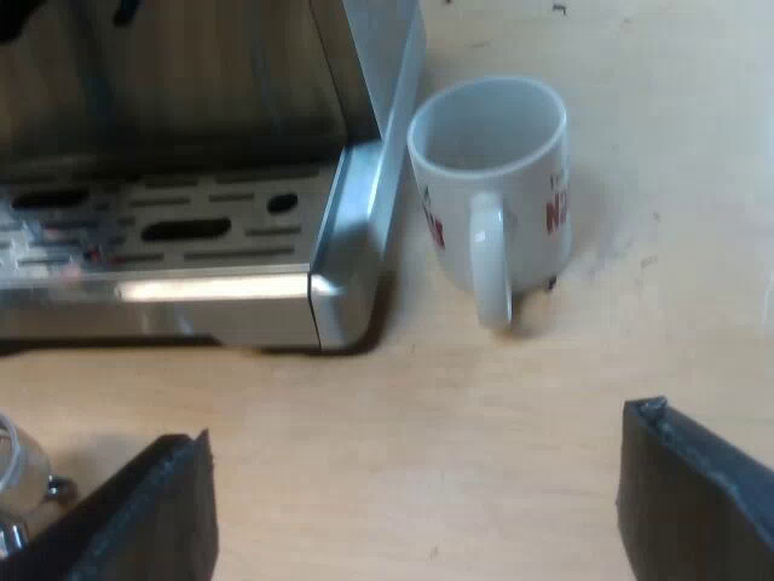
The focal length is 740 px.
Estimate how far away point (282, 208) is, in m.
0.43
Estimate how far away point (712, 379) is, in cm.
36.3
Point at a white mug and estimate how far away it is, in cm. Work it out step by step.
Position in the image: (487, 138)
Endpoints: (475, 80), (526, 288)
Span in pixels = sqrt((526 - 475)^2 + (288 - 80)^2) = 214 px
True span ≈ 11.7 cm
Depth = focal length * true span / span in pixels = 740 * 11.7 / 214 = 40.5 cm
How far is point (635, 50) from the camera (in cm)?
54.7
